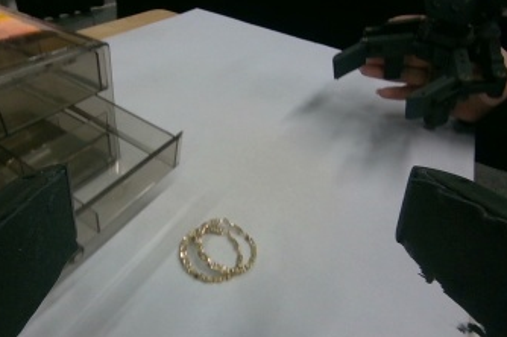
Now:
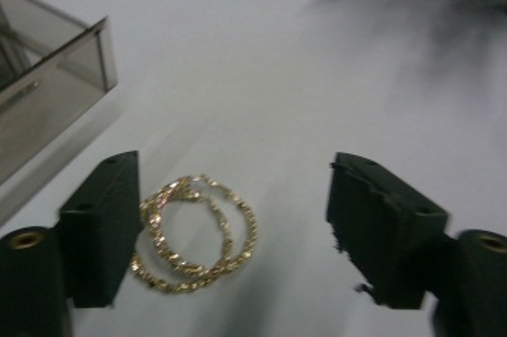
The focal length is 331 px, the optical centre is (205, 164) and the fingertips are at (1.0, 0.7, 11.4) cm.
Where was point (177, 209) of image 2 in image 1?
[209, 238]
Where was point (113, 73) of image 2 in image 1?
[178, 160]
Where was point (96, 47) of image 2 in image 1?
[175, 147]
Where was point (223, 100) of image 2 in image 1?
[236, 176]
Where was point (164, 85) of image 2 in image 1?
[199, 167]
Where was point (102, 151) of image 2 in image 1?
[163, 203]
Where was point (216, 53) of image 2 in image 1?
[231, 147]
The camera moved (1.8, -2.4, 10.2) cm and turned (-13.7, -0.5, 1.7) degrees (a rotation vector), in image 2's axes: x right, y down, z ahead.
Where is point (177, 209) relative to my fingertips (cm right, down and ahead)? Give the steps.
Same point in image 1: (209, 238)
Lens distortion: small
With the camera's turn undone = (209, 238) rotated by (13.7, 0.5, -1.7) degrees = (213, 157)
Disparity in y = 157 - 209 = -52 px
Pixels from centre = 157 - 164 = -7 px
Depth = (focal length · move down - pixels from centre · move ahead) / disparity = (331 · (-2.4) - (-7) · 10.2) / (-52) = (-794.4 - (-71.4)) / (-52) = -723 / (-52) = 13.9 cm
Right of the camera = (x - centre x) · depth / focal length = (177 - 205) · 13.9 / 331 = -1.2 cm
Down from the camera = (y - centre y) · depth / focal length = (209 - 164) · 13.9 / 331 = 1.9 cm
From the fingertips = (right, down, depth) - fingertips = (-1.2, 1.9, 13.9) - (1.0, 0.7, 11.4) = (-2.2, 1.2, 2.5) cm
If I closed now, would that point be between the fingertips? no
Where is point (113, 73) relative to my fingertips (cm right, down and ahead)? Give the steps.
Same point in image 1: (178, 160)
Lens distortion: small
With the camera's turn undone = (178, 160) rotated by (13.7, 0.5, -1.7) degrees = (179, 80)
Disparity in x = 179 - 113 = 66 px
Pixels from centre = 179 - 205 = -26 px
Depth = (focal length · move right - pixels from centre · move ahead) / disparity = (331 · 1.8 - (-26) · 10.2) / 66 = (595.8 - (-265.2)) / 66 = 861 / 66 = 13.0 cm
Right of the camera = (x - centre x) · depth / focal length = (113 - 205) · 13.0 / 331 = -3.6 cm
Down from the camera = (y - centre y) · depth / focal length = (73 - 164) · 13.0 / 331 = -3.6 cm
From the fingertips = (right, down, depth) - fingertips = (-3.6, -3.6, 13.0) - (1.0, 0.7, 11.4) = (-4.6, -4.3, 1.6) cm
If I closed now, would that point be between the fingertips? no
